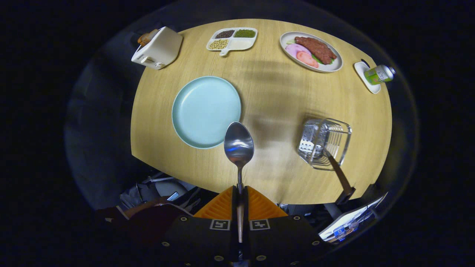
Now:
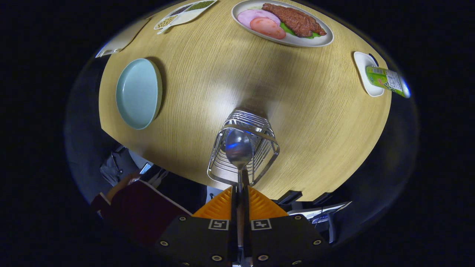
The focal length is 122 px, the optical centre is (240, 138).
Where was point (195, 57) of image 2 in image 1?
[266, 82]
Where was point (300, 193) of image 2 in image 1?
[352, 189]
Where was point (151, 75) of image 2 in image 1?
[225, 93]
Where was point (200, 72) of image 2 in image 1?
[273, 94]
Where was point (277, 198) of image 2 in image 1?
[335, 198]
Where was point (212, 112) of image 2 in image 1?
[287, 125]
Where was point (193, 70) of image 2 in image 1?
[267, 92]
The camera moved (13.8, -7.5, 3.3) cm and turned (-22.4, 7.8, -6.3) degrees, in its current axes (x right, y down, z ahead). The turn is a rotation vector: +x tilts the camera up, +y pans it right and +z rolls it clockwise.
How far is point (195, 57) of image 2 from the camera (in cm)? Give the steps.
Same point in image 1: (266, 82)
Lens distortion: too large to triangulate
Depth: about 16.6 cm
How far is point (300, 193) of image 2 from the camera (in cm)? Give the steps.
Same point in image 1: (352, 189)
Lens distortion: too large to triangulate
Depth: about 31.4 cm
